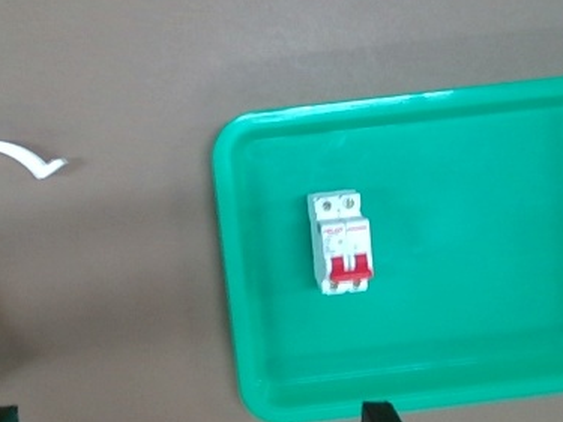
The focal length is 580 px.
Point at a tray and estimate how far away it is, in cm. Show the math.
Position in the image: (255, 290)
Opposite edges: (415, 93), (451, 406)
Size in the image = √((451 − 415)² + (406 − 93)²) = 315 px
Real size ≈ 26.6 cm
Depth = focal length × real size ÷ size in the image = 580 × 26.6 ÷ 315 = 49.0 cm
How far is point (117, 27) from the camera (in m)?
0.464
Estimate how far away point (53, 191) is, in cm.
48.4
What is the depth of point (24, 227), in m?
0.488
